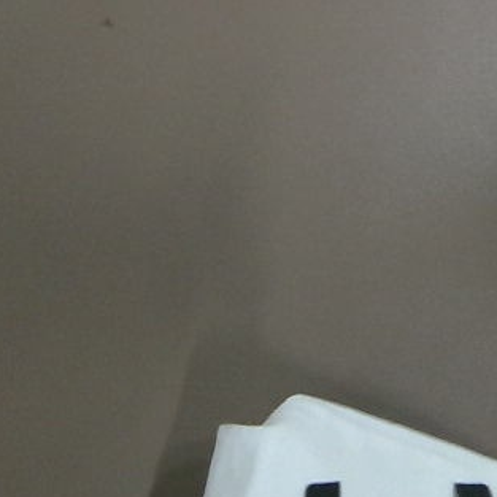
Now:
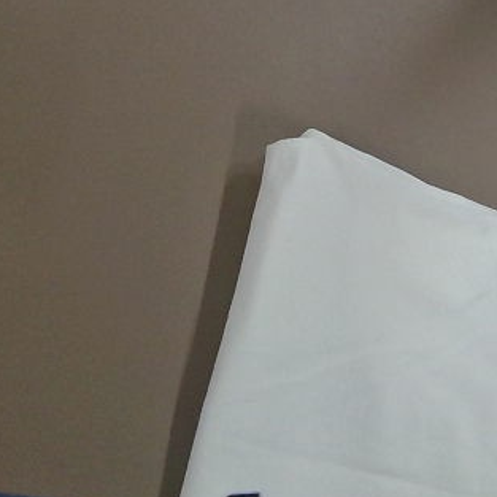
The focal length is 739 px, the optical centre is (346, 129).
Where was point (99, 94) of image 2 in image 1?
out of view
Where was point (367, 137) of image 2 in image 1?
[408, 384]
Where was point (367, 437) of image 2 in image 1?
out of view
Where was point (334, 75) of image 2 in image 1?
[359, 282]
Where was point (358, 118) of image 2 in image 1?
[394, 351]
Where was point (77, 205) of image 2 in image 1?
out of view
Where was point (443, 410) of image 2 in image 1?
out of view
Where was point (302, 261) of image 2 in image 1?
out of view
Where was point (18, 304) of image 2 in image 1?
out of view
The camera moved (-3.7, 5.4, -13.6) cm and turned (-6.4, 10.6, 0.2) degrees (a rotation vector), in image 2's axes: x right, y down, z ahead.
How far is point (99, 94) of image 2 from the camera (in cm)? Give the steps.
In image 1: out of view, so can't triangulate
Depth by eye ≈ 33.2 cm
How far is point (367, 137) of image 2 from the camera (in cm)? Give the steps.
In image 1: (408, 384)
Lens distortion: small
Corrected for the turn = (408, 384) rotated by (6.4, -10.6, -0.2) degrees = (272, 295)
Disparity in y = 295 - 137 = 158 px
Pixels from centre = 295 - 129 = 166 px
Depth = (focal length * move down - pixels from centre * move ahead) / disparity = (739 * 5.4 - 166 * (-13.6)) / 158 = (3990.6 - (-2257.6)) / 158 = 6248.2 / 158 = 39.5 cm
